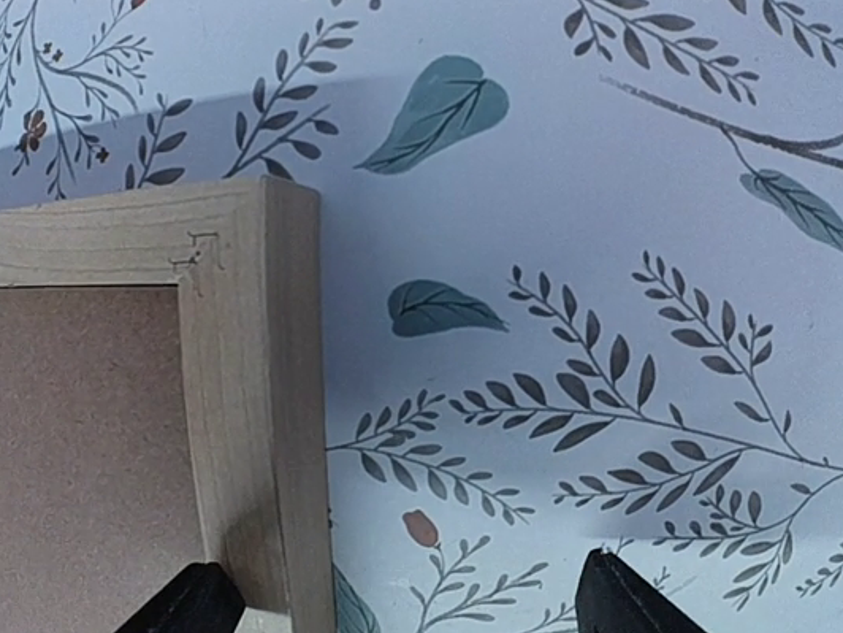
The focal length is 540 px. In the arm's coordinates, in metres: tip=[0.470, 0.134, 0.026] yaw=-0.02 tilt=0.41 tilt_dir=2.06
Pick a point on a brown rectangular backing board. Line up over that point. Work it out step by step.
Brown rectangular backing board: pixel (40, 511)
Going straight down, the gripper lands at: (419, 542)
Error right in the image ≈ -0.106 m
Error up in the image ≈ -0.004 m
Image right, in the arm's axes = (cos(yaw), sin(yaw)) = (cos(-0.02), sin(-0.02)) = (1.000, -0.020)
Image up, in the arm's axes = (-sin(yaw), cos(yaw)) = (0.020, 1.000)
Move = error right * image right + error up * image up = -0.106 * (1.000, -0.020) + (-0.004) * (0.020, 1.000) = (-0.106, -0.002) m
New position = tip + move = (0.470, 0.134) + (-0.106, -0.002) = (0.364, 0.132) m
Distance to move = sqrt((-0.106)^2 + (-0.002)^2) = 0.106 m
Lined up already (within 0.02 m)? 0.106 >= 0.02, so no
